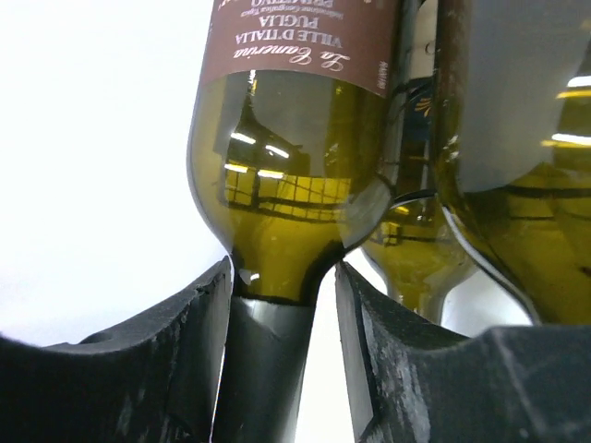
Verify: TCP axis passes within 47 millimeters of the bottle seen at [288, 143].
no

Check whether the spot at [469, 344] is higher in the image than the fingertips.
no

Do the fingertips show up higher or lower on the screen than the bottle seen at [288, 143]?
lower

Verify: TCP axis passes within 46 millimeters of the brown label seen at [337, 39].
no

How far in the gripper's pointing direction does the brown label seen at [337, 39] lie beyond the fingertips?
0.9 inches

